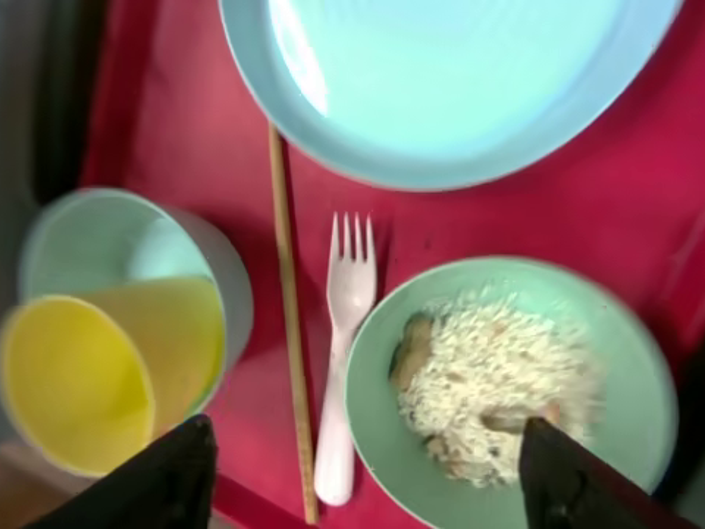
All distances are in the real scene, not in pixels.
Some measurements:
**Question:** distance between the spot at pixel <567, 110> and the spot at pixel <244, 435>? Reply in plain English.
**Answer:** The distance is about 23.4 centimeters.

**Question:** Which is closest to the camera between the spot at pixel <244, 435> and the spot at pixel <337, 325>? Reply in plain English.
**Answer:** The spot at pixel <337, 325>.

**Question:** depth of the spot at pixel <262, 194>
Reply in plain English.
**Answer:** Close to 24.3 centimeters.

